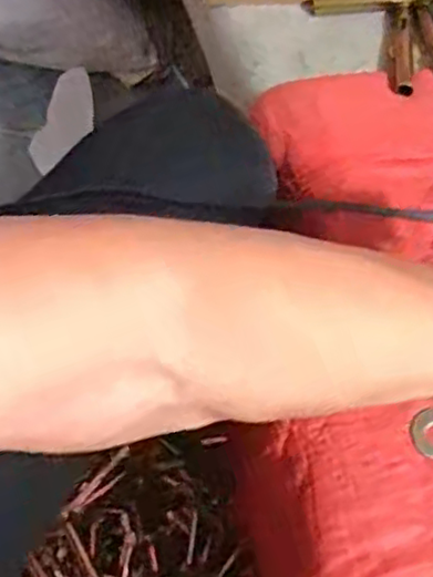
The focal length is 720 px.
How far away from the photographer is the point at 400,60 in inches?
18.85

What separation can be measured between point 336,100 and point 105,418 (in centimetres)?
29.1

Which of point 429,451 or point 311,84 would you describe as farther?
point 311,84

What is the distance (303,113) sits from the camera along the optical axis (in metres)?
0.443

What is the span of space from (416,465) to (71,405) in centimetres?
20.0

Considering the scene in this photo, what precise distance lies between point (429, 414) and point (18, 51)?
84.0 centimetres

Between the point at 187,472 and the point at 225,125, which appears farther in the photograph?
the point at 187,472

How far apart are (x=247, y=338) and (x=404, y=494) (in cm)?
15.3

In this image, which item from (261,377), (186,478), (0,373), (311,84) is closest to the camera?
(0,373)

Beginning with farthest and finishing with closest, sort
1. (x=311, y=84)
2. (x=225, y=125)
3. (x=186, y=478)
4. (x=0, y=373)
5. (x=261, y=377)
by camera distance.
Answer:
(x=186, y=478) → (x=311, y=84) → (x=225, y=125) → (x=261, y=377) → (x=0, y=373)

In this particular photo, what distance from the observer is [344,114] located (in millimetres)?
444

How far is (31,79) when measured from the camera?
1.048 m

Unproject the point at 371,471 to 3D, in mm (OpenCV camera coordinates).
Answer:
(75, 88, 350)

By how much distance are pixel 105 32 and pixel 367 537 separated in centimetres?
83.9

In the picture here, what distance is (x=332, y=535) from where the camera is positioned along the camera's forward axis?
34.2cm

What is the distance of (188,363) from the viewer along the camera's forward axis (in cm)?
23.8

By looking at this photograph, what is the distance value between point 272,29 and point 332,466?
0.308 meters

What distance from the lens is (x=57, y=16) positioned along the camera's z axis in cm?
95.7

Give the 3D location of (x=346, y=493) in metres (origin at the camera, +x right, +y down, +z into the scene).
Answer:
(0.062, 0.097, 0.347)

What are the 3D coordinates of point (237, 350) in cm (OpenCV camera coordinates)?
(0.7, 2.1, 24.5)

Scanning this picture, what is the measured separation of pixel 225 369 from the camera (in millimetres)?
245

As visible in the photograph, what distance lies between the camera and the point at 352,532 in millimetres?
341

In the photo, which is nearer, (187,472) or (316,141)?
(316,141)
